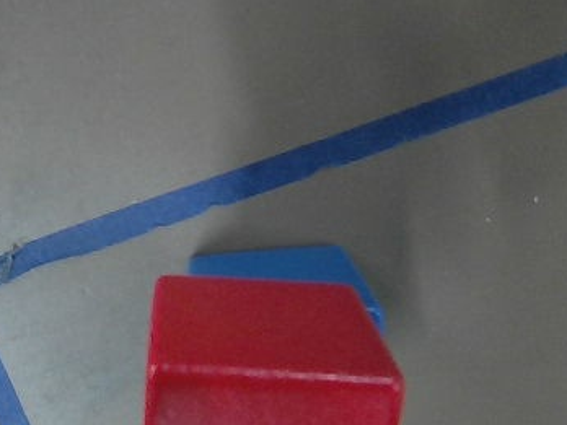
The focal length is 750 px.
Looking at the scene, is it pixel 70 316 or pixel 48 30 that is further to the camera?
pixel 70 316

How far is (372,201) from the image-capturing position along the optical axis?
9.28 inches

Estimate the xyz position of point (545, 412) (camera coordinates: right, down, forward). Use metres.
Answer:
(0.088, 0.068, 0.266)

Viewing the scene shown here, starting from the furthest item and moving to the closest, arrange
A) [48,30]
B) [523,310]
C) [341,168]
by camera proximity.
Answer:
[523,310] → [341,168] → [48,30]

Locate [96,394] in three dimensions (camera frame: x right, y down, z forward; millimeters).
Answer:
(-62, 60, 244)

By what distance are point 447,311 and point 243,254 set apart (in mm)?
69

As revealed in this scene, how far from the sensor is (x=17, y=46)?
20.9 centimetres

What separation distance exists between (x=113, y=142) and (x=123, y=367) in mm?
75

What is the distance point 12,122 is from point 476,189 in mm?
142

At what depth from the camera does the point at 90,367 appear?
0.241 metres

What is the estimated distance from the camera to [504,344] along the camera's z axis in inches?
10.09

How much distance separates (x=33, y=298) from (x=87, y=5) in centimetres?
9.2

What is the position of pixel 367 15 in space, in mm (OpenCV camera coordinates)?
(24, -56, 219)

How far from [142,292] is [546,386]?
0.457 ft

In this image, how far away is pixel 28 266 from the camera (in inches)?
8.99

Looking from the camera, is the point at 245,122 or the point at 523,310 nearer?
the point at 245,122

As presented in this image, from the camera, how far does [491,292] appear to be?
0.820 ft

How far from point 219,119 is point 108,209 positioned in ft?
0.143

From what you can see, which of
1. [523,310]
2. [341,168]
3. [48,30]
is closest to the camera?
[48,30]

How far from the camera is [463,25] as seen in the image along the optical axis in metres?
0.224

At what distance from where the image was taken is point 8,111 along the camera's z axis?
21.4 centimetres

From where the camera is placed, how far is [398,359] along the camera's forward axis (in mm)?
253

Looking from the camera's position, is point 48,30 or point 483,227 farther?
point 483,227
